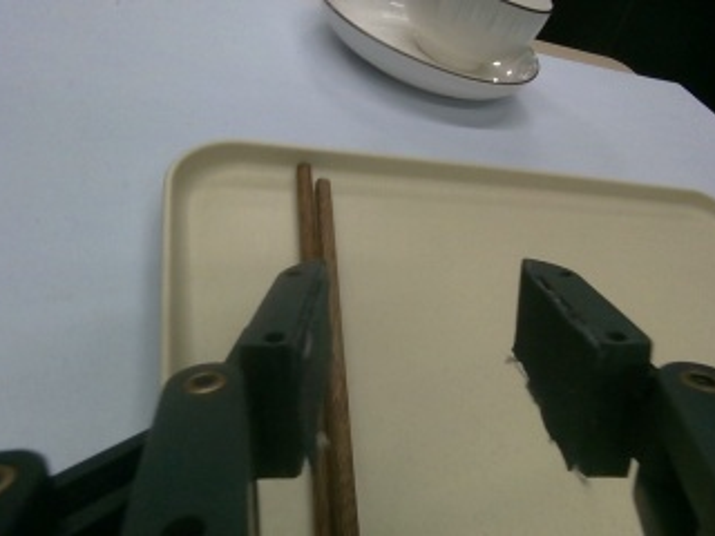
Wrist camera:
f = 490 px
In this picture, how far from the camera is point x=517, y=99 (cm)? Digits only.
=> 39.6
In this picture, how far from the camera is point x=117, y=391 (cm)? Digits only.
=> 15.0
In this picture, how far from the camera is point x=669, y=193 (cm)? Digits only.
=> 32.8
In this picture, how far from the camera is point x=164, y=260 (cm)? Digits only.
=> 16.6
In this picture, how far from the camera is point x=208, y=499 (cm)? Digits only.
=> 5.0
